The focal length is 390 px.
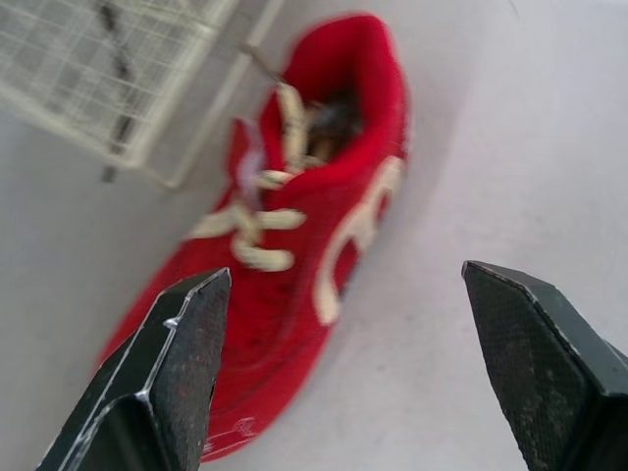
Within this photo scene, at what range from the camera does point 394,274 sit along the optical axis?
0.151m

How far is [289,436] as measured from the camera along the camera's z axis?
5.68 inches

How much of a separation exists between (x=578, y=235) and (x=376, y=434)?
0.103 metres

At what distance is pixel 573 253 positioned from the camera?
139 mm

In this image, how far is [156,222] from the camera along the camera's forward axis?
17.4 centimetres

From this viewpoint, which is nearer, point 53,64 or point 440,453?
point 440,453

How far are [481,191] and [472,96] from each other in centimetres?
4.1

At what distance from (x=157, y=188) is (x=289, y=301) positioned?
9.5cm

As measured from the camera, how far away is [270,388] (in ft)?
0.434

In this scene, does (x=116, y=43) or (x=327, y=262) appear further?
(x=116, y=43)

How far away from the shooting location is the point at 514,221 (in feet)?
0.478

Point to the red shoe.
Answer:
[293,246]

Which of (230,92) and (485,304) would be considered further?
(230,92)

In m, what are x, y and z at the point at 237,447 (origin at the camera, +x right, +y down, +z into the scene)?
(-0.029, 0.080, 0.144)

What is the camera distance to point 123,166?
0.172 metres

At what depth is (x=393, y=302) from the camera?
5.84 inches

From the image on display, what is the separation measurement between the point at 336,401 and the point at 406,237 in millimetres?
68

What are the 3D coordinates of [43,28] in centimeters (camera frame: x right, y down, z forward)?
(-14.7, -11.2, 20.7)
